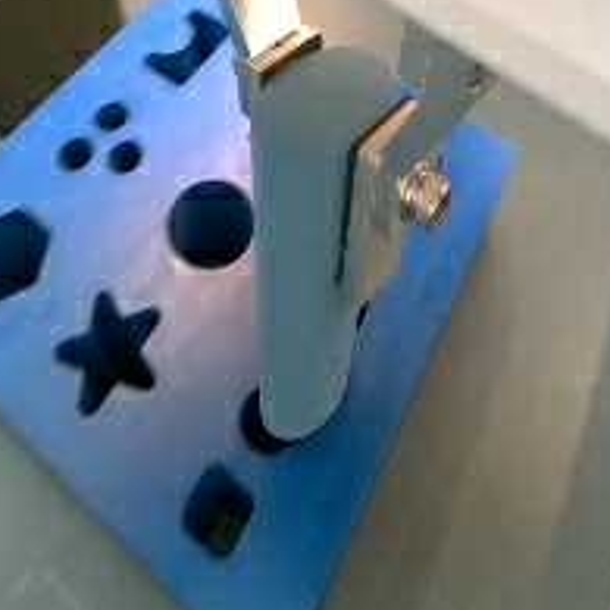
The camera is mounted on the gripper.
How far back is the spot at pixel (x=236, y=104) relative to the spot at pixel (x=367, y=414), as seen by the camera?
A) 2 cm
B) 4 cm
C) 1 cm
D) 7 cm
D
Tell me the distance between the spot at pixel (x=170, y=464) and the spot at pixel (x=148, y=189).
A) 20 cm
B) 11 cm
B
What's farther from the viewpoint: the spot at pixel (x=561, y=295) or the spot at pixel (x=14, y=455)?
A) the spot at pixel (x=561, y=295)
B) the spot at pixel (x=14, y=455)
A
The spot at pixel (x=236, y=104) and the spot at pixel (x=561, y=295): distance?
A) 20 cm
B) 34 cm
A
How much further from the lens than the spot at pixel (x=170, y=464) is the spot at pixel (x=57, y=233)?
A) 5 cm
B) 2 cm
A
